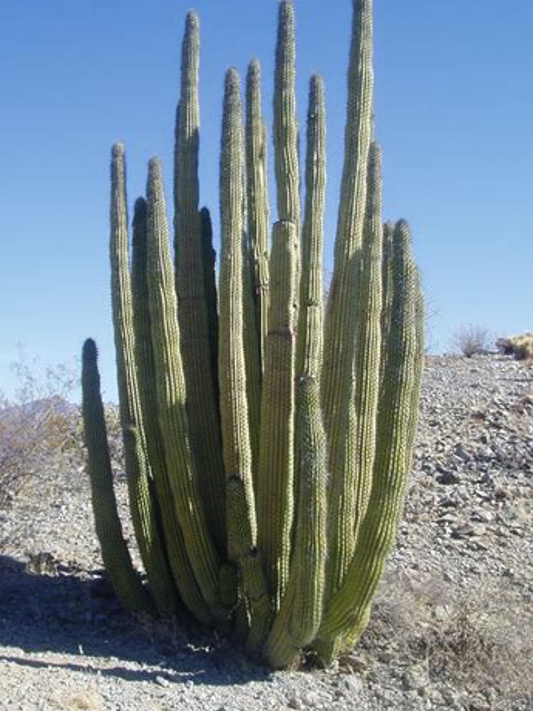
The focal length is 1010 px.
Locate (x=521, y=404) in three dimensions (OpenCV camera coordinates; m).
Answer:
(4.11, 0.78, 16.17)

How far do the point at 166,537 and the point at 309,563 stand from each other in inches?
71.0

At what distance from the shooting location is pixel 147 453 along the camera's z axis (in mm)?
8214

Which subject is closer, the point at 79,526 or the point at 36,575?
the point at 36,575

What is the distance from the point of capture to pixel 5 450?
1321 centimetres

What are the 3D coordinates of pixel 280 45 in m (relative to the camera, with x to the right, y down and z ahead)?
(0.11, -2.51, 8.12)

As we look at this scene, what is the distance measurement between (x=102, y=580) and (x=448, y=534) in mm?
3788

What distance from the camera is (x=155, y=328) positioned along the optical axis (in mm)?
7656

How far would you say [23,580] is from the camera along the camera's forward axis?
9.25 m

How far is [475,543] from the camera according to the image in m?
10.4

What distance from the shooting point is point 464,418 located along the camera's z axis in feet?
50.5

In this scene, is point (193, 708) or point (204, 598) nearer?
point (193, 708)

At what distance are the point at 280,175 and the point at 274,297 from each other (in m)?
1.14

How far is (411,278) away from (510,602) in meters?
3.56

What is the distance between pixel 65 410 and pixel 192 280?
7.66 m

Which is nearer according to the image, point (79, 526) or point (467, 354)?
point (79, 526)

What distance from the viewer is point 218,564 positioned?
781cm

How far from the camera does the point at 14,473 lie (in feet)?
42.5

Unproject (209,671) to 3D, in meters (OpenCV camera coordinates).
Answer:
(-0.41, 2.26, 7.23)

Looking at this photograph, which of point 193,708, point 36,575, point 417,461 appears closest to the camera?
point 193,708

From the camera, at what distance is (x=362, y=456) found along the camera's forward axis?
748cm

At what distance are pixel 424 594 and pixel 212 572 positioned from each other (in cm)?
214

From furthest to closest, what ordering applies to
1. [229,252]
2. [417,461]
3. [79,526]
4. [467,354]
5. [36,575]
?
[467,354], [417,461], [79,526], [36,575], [229,252]
